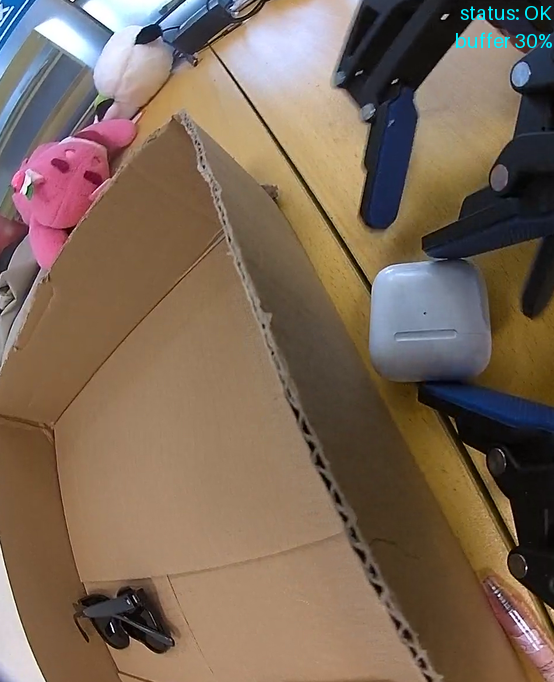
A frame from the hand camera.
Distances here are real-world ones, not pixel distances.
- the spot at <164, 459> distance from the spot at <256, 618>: 9.9 cm
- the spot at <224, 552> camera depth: 14.8 cm
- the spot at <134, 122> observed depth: 41.1 cm
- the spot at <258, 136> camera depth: 21.4 cm
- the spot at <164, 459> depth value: 18.7 cm
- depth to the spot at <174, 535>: 17.0 cm
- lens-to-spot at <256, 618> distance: 12.8 cm
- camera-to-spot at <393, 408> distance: 12.1 cm
